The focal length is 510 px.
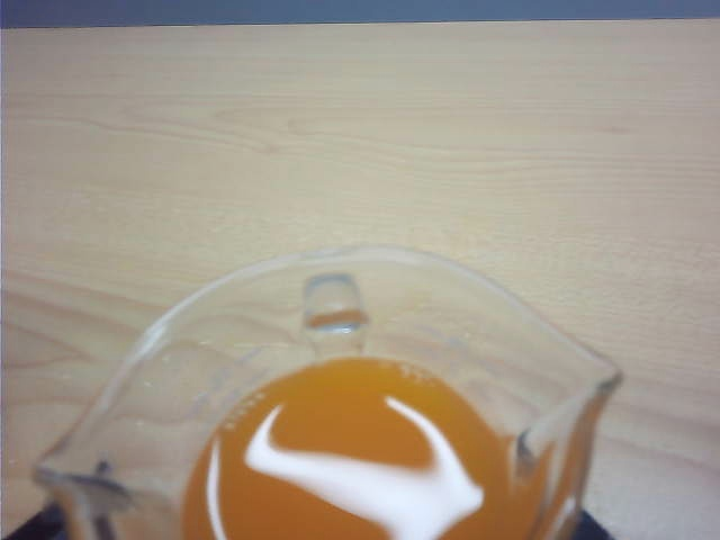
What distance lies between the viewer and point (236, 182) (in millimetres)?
232

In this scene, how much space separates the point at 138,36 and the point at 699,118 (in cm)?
43.0

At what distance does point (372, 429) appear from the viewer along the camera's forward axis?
14.3 centimetres

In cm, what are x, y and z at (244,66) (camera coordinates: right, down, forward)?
(-8.5, -14.0, 35.8)

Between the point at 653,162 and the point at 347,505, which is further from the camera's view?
the point at 653,162

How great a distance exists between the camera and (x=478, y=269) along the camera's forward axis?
0.565ft

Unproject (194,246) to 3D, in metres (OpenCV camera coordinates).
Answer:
(-0.066, -0.008, 0.196)

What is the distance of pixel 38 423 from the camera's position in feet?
0.453

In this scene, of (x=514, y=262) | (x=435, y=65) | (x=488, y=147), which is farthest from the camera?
(x=435, y=65)

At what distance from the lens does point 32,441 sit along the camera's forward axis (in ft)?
0.438

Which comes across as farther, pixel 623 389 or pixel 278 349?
pixel 278 349

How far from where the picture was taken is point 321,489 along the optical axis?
12.8cm

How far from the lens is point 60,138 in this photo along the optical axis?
287 mm

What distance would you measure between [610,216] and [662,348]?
0.210 ft

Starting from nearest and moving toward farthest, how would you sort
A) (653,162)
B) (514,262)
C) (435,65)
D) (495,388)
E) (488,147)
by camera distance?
(495,388) → (514,262) → (653,162) → (488,147) → (435,65)

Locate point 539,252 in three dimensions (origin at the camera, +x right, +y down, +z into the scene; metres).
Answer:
(0.060, -0.005, 0.177)

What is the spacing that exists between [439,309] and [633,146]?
0.127 m

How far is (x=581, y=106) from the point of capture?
0.867ft

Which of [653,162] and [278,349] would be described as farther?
[653,162]

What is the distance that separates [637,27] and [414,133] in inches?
8.36

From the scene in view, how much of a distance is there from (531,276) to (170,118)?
0.754 feet

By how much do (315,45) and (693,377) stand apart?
34.1cm

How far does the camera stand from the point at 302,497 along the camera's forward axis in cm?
12.5
